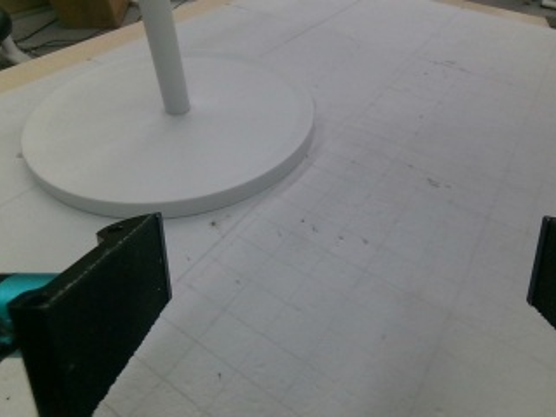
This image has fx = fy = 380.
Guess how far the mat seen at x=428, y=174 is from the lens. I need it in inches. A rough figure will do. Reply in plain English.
Its depth is about 10in.
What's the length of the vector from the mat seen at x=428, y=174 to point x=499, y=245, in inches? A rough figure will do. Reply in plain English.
Just about 3in.
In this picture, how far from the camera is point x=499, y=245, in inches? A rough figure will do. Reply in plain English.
It's roughly 8in from the lens.
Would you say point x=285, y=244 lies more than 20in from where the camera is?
no
